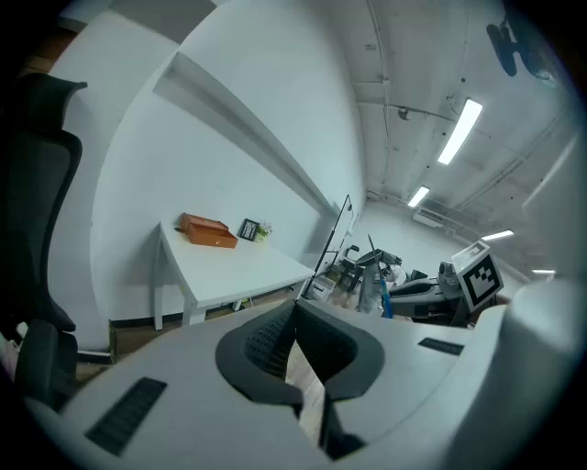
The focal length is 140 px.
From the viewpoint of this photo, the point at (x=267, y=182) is 1.19 m away.
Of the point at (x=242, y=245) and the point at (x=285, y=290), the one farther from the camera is the point at (x=285, y=290).
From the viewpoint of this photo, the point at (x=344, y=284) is 4.10 m away.
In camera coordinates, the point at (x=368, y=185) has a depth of 4.39 m.
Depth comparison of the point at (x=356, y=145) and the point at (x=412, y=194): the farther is the point at (x=412, y=194).
